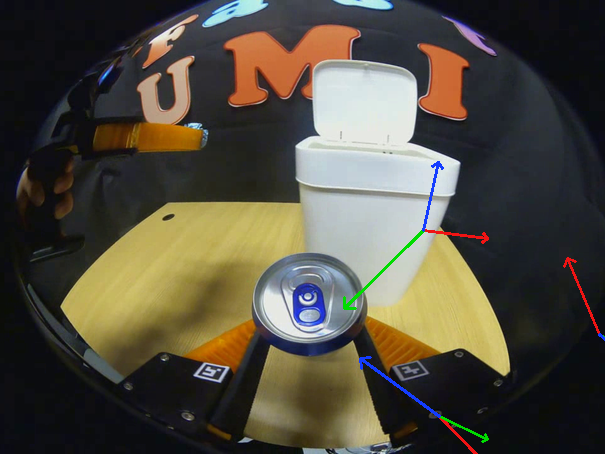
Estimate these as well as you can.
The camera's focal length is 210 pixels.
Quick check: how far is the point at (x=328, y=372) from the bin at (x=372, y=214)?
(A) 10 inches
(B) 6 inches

(A)

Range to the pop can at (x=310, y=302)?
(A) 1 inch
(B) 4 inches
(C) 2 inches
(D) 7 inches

(B)

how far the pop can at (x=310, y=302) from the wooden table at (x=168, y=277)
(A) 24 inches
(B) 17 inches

(B)

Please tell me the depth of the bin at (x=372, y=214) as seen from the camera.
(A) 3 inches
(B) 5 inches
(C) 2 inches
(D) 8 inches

(D)

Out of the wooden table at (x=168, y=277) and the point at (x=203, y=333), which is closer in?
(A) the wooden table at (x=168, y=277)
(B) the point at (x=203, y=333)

(B)

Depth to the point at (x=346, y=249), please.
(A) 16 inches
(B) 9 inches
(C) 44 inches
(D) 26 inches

(B)

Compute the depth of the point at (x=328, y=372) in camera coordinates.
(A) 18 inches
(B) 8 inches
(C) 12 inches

(B)

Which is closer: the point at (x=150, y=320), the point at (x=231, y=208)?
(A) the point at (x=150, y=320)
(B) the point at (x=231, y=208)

(A)

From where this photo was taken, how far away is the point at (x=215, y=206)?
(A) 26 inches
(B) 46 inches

(A)

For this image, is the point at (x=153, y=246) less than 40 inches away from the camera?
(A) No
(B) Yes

(B)

